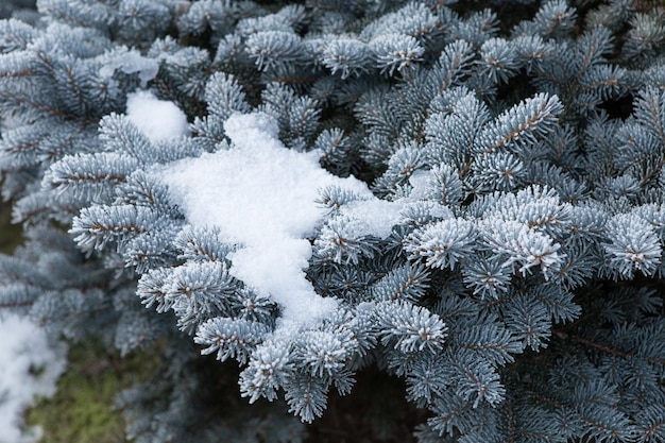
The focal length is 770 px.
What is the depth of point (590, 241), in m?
0.56
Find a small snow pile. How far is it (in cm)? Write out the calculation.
Location: (260, 210)
Opposite edges: (224, 125), (320, 317)
Apparent size = √((320 - 224)² + (317 - 125)²) = 215 px
Real size ≈ 17.0 cm
Distance from the camera = focal length · real size / apparent size = 770 · 17.0 / 215 = 60.9 cm
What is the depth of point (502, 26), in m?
0.76
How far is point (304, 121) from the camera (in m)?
0.67
